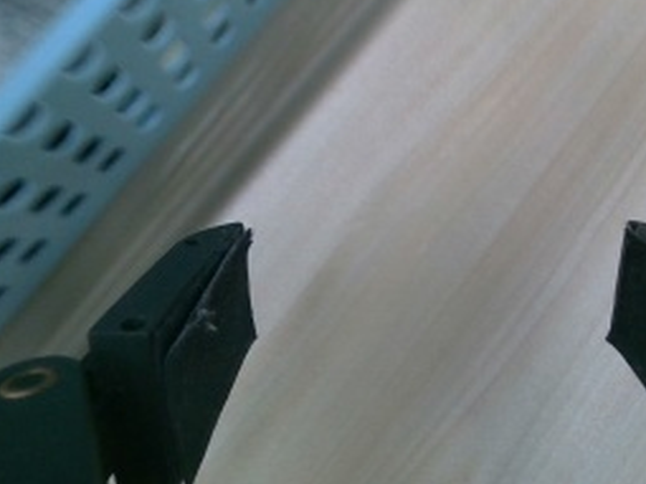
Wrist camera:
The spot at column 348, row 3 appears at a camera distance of 17.6 centimetres.
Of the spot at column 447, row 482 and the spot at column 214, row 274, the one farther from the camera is the spot at column 447, row 482.
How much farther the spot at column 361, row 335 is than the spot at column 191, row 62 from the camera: 2.6 centimetres.
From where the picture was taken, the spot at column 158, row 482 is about 7.3 centimetres away.
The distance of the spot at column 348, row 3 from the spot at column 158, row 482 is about 15.2 centimetres.
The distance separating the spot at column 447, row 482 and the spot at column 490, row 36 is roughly 14.6 centimetres.
